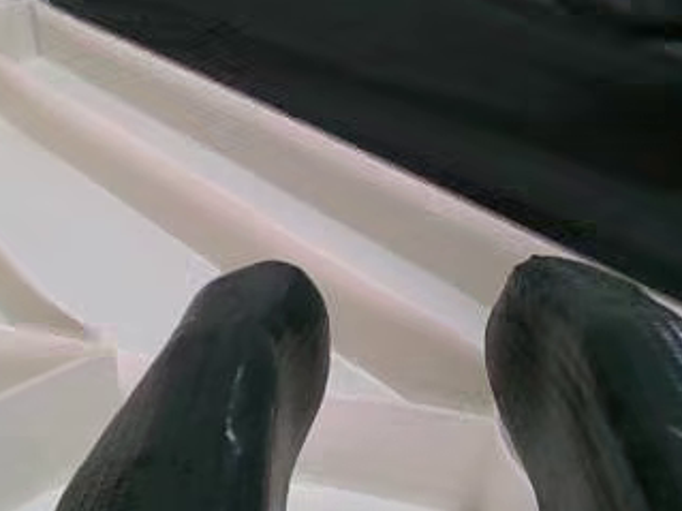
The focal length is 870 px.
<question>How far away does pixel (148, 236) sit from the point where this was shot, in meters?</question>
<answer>0.285 meters</answer>
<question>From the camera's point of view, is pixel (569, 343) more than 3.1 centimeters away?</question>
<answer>yes</answer>
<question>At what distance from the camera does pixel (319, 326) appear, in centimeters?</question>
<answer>9.3 centimeters</answer>
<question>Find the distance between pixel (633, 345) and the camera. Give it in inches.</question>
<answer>2.8 inches</answer>
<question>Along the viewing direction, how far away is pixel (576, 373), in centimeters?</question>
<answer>7.5 centimeters</answer>
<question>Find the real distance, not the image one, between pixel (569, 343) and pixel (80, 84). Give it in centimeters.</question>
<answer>33.5 centimeters</answer>
